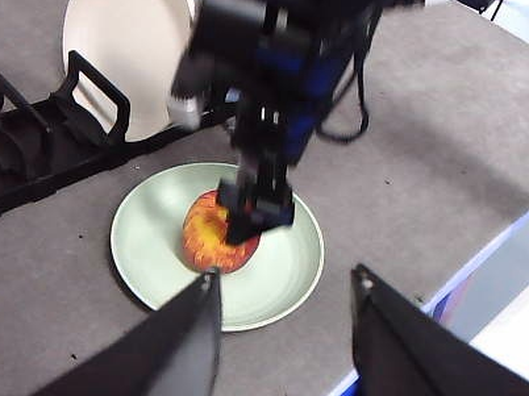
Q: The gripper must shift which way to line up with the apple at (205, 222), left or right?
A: Left, judging by the image.
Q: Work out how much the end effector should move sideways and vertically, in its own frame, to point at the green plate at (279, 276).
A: Move 8 mm left and 225 mm down.
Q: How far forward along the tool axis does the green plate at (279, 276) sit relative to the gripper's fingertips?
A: Around 386 mm to go.
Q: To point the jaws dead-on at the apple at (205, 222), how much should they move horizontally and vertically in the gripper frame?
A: It's 71 mm left and 154 mm down.
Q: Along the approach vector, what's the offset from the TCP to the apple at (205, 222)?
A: Approx. 357 mm.
